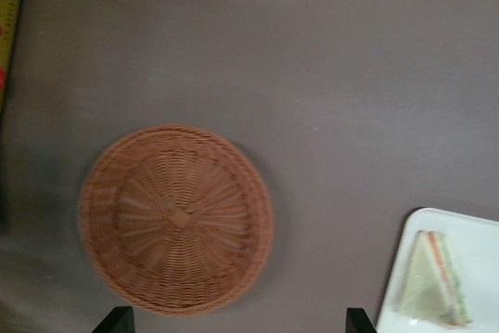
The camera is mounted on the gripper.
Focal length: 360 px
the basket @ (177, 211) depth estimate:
57.8 centimetres
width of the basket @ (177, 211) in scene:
29.6 centimetres
